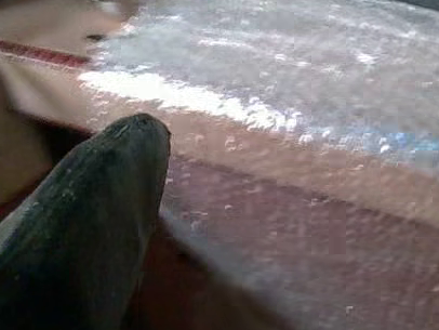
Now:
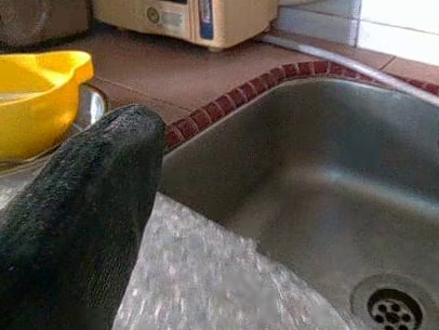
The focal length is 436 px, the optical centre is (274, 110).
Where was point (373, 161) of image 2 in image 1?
hidden
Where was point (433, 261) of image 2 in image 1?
hidden
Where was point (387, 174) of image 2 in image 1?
hidden
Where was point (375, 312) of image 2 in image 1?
hidden
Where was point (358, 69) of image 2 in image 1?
out of view
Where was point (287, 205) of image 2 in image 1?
hidden
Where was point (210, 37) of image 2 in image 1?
out of view
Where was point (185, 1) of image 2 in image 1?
out of view
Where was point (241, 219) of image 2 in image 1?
hidden
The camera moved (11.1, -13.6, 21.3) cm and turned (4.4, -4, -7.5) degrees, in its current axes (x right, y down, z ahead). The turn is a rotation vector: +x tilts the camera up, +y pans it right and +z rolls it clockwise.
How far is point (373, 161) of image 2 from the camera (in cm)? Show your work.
Same point in image 1: hidden, so can't triangulate
Depth by eye ≈ 52.0 cm
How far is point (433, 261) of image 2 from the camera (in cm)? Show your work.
Same point in image 1: hidden, so can't triangulate
Depth by eye ≈ 45.8 cm
